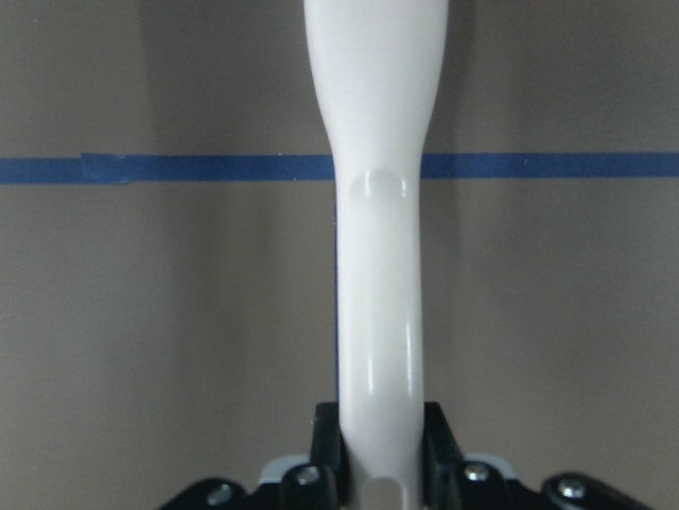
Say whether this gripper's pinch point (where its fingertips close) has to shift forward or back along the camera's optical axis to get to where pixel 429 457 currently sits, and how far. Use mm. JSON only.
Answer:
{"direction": "back", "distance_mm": 27}

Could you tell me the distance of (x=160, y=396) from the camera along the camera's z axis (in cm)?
21.1

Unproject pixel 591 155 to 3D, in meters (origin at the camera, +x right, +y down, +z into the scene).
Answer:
(0.097, -0.038, 0.193)

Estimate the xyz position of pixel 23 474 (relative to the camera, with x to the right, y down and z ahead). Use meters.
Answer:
(-0.144, 0.100, 0.217)

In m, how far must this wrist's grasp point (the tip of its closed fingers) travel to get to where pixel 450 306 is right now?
0.07

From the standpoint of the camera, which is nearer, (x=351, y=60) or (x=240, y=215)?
(x=351, y=60)

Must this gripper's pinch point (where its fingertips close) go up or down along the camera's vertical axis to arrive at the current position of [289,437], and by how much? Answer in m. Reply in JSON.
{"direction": "down", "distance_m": 0.022}

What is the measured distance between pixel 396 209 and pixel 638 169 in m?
0.12

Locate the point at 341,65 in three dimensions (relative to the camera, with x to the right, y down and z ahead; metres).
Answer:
(-0.001, -0.051, 0.135)

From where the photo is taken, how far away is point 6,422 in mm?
211

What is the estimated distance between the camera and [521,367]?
0.704 ft

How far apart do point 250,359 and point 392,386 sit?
0.306 ft

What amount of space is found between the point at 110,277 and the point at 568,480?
174 mm

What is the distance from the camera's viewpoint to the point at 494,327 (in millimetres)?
210

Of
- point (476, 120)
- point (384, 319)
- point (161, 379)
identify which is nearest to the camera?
point (384, 319)

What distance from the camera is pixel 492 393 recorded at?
21.7 centimetres

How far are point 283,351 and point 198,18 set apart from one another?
0.13 metres

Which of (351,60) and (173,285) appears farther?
(173,285)

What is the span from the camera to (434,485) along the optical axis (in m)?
0.13

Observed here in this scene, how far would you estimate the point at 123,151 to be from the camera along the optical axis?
18.5cm

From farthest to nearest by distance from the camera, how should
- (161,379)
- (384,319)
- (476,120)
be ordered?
(161,379) > (476,120) > (384,319)

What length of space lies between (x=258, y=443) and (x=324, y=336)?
0.193 ft

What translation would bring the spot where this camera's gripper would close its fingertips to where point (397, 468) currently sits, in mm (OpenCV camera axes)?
(3, -2, -28)

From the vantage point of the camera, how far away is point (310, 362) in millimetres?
210

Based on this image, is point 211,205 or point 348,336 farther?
point 211,205

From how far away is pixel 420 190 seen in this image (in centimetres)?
19.4

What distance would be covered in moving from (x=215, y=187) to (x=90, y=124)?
51mm
